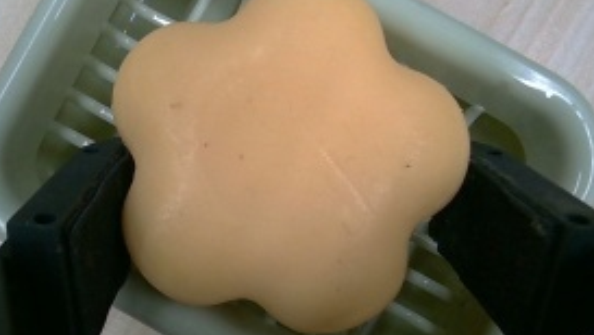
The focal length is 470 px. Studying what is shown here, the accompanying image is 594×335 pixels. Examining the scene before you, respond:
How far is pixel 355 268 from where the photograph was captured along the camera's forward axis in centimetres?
7.4

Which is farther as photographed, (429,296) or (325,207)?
(429,296)

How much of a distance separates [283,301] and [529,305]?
3.8 cm

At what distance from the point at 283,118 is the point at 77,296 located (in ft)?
0.138

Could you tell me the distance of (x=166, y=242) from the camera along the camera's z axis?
73 millimetres

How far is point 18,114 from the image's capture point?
95 mm

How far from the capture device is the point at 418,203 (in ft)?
0.251

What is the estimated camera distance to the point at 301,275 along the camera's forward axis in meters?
0.073

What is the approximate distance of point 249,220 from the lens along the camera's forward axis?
0.074 metres

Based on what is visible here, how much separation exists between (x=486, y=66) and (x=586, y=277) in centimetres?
4.9

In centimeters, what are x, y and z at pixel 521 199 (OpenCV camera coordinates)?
(3.6, 0.5, 8.0)

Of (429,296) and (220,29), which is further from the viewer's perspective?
(429,296)

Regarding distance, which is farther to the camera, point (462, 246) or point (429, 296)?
point (429, 296)

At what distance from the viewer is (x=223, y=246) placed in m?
0.073

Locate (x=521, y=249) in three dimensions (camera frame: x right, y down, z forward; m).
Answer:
(0.036, 0.013, 0.079)

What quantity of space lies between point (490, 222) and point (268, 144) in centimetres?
4.2

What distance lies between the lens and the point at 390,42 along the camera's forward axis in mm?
107

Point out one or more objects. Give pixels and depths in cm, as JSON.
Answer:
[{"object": "soap", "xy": [288, 155], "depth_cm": 7.6}, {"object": "dish", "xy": [555, 109], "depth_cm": 10.3}]
